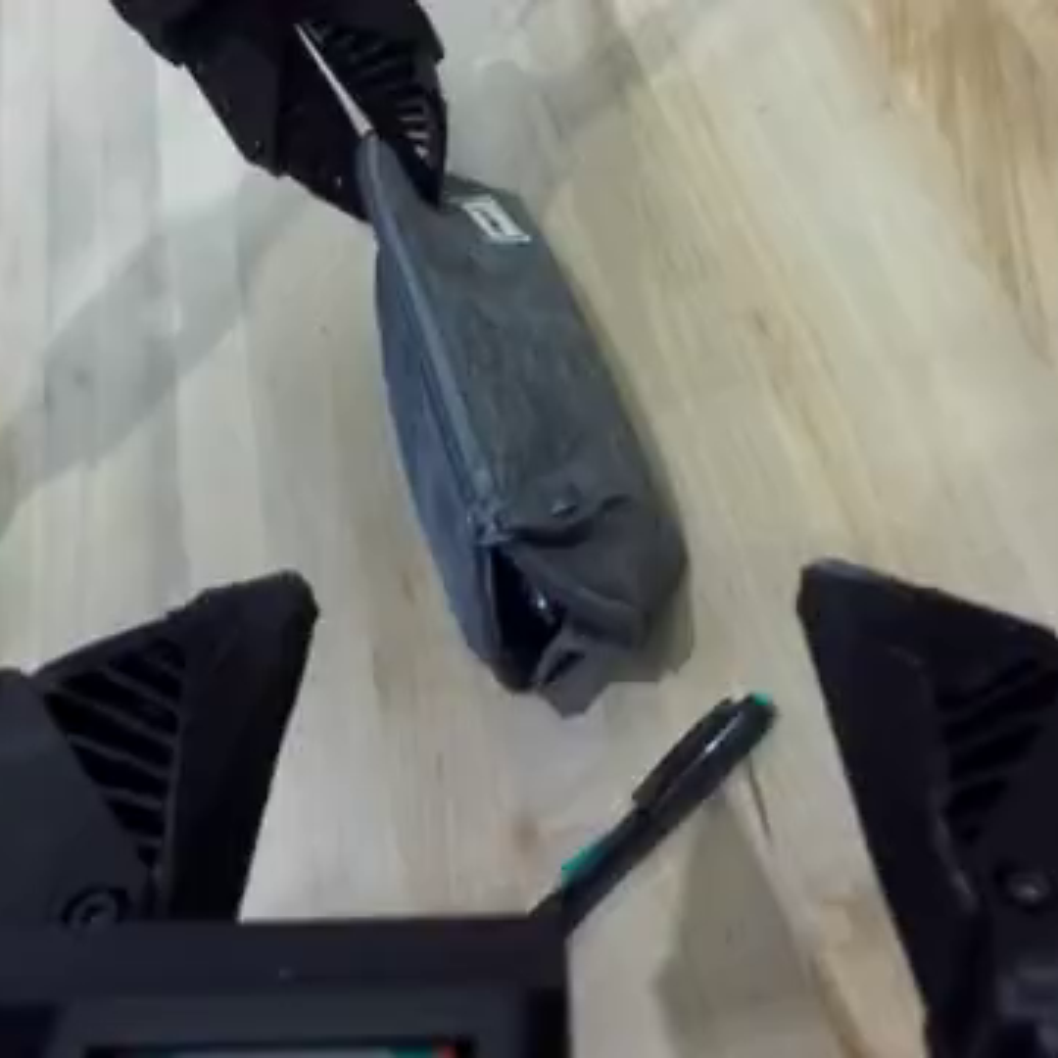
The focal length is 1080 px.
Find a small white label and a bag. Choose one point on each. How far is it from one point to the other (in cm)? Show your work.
Small white label: pixel (483, 207), depth ≈ 44.1 cm
Bag: pixel (548, 524), depth ≈ 33.3 cm
Gap across the image ≈ 13.2 cm
Depth gap = 44.1 - 33.3 = 10.8 cm
Straight-line distance = √(gap across the image² + depth gap²) = √(13.2² + 10.8²) = 17.1 cm
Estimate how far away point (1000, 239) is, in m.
0.381
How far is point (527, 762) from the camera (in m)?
0.390
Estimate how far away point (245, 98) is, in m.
0.407
